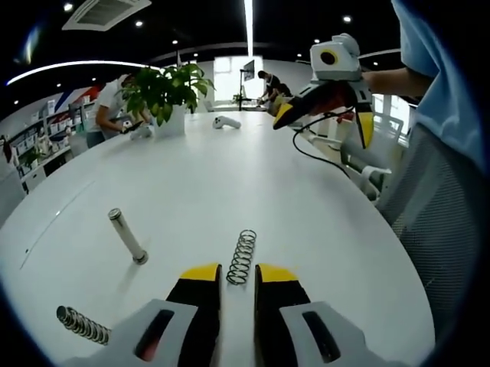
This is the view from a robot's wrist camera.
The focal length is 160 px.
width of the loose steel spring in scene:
1.7 cm
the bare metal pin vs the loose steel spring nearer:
the bare metal pin
